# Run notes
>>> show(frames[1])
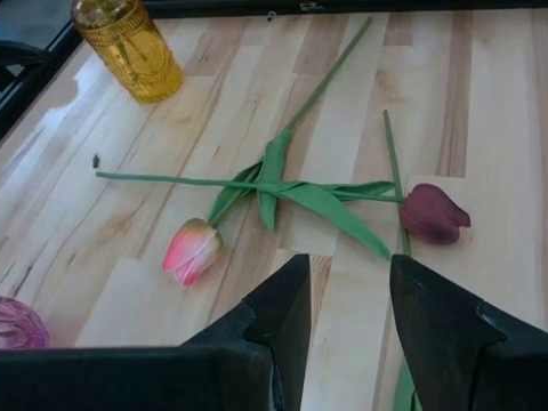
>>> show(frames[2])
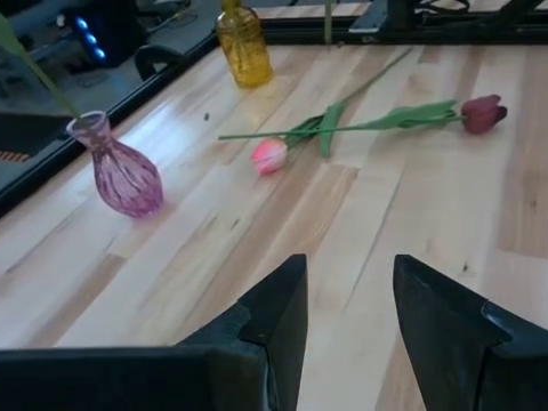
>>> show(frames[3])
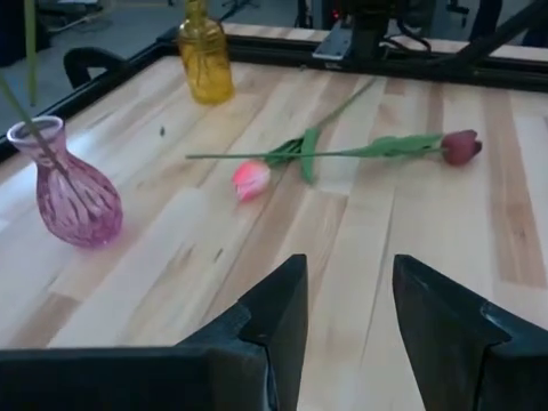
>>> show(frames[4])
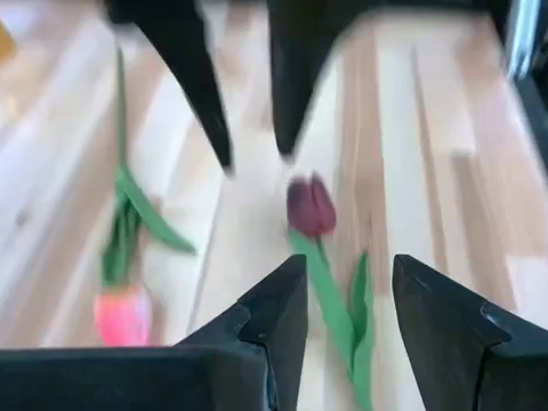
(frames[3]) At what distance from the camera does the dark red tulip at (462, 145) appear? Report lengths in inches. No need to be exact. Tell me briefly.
Estimated at 16 in.
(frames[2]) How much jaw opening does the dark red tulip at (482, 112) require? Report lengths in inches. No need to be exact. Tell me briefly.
Just about 2 in.
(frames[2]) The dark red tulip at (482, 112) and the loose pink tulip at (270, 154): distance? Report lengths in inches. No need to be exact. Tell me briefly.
approx 9 in
